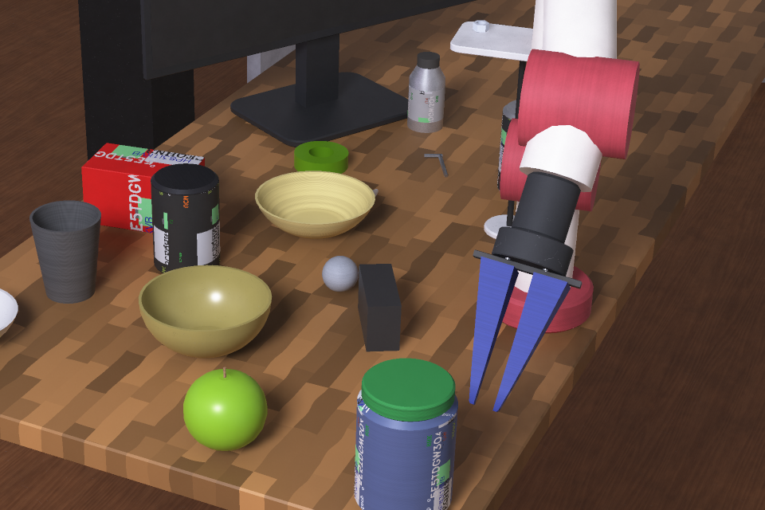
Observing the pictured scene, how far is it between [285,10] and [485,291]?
80.7cm

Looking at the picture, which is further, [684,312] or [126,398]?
[684,312]

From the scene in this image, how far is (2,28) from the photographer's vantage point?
458.9cm

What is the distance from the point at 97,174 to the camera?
5.946 feet

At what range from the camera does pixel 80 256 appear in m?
1.654

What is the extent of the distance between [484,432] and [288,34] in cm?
76.0

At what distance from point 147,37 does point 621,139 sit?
785 mm

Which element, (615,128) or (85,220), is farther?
(85,220)

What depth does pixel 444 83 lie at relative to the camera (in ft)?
6.868

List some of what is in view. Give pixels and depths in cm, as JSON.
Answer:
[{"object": "can", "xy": [185, 217], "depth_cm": 169.9}]

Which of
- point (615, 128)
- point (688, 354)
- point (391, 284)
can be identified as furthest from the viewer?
point (688, 354)

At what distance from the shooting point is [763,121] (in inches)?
164.38

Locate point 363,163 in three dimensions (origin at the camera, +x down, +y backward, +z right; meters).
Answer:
(-0.117, -2.019, -0.024)

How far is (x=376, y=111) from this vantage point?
2.146 m

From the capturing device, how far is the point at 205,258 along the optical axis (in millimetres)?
1733

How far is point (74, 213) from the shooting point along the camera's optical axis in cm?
169.8

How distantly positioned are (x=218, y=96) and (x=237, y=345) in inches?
105.91

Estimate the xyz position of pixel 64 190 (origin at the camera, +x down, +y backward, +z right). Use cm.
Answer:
(-15.2, -367.4, -74.2)
